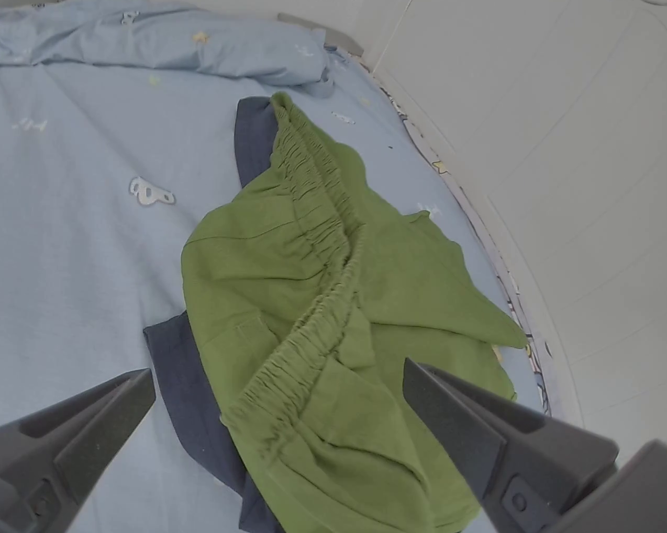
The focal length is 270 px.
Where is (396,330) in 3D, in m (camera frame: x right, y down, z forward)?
(0.059, 0.060, 0.255)

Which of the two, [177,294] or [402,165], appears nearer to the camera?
[177,294]

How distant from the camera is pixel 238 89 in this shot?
16.08 inches

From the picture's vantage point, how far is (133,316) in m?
0.173

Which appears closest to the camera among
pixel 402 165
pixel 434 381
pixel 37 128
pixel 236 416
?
pixel 434 381

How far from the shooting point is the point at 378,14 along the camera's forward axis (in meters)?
0.936

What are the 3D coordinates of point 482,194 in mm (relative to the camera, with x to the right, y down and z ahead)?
(306, -136, 517)

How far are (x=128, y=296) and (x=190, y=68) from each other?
0.461 metres

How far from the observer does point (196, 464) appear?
148 millimetres

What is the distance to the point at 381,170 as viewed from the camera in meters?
0.453

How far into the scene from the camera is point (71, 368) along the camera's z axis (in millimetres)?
131

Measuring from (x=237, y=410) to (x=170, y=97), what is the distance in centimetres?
44.1

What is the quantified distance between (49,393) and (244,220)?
7.95 inches

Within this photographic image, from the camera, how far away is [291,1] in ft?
3.134

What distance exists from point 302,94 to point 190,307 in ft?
1.659

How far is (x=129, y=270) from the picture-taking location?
0.186 meters

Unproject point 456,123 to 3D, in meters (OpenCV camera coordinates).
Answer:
(0.297, -0.317, 0.567)

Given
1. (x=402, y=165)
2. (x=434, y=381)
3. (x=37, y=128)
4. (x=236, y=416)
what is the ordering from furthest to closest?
(x=402, y=165)
(x=37, y=128)
(x=236, y=416)
(x=434, y=381)

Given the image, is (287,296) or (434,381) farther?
(287,296)

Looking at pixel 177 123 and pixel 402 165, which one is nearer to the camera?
pixel 177 123

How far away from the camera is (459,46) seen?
20.52 inches

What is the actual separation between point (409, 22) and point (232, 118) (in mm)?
748

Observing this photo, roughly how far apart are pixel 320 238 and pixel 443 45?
71.8 cm
